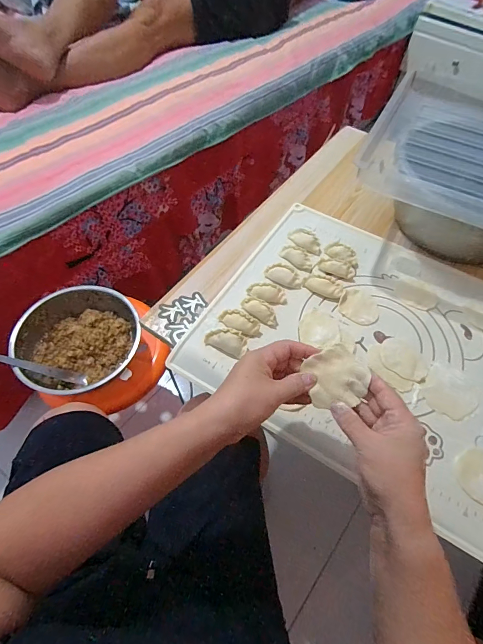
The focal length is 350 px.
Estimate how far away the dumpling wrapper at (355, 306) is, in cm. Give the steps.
Edges: (337, 307), (378, 307)
Actual span ≈ 6.2 cm
Span in pixels = 378 - 337 = 41 px
Distance from the camera = focal length * actual span / span in pixels = 350 * 6.2 / 41 = 52.9 cm
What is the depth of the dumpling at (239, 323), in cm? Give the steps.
Edges: (221, 313), (260, 332)
Actual span ≈ 6.3 cm
Span in pixels = sqrt((260 - 221)^2 + (332 - 313)^2) = 43 px
Distance from the camera = focal length * actual span / span in pixels = 350 * 6.3 / 43 = 51.3 cm
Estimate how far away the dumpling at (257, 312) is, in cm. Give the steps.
Edges: (242, 301), (277, 324)
Actual span ≈ 6.1 cm
Span in pixels = sqrt((277 - 242)^2 + (324 - 301)^2) = 42 px
Distance from the camera = focal length * actual span / span in pixels = 350 * 6.1 / 42 = 50.8 cm
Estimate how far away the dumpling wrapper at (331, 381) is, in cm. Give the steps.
Edges: (300, 371), (370, 371)
Actual span ≈ 7.1 cm
Span in pixels = 370 - 300 = 70 px
Distance from the camera = focal length * actual span / span in pixels = 350 * 7.1 / 70 = 35.5 cm
